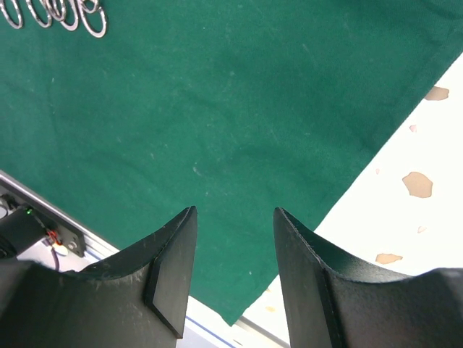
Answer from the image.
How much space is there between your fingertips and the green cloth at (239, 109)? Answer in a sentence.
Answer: The separation between the fingertips and the green cloth at (239, 109) measures 0.086 m.
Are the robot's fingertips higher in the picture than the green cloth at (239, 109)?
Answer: No.
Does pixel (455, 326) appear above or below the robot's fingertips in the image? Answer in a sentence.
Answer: In the image, pixel (455, 326) is below the robot's fingertips.
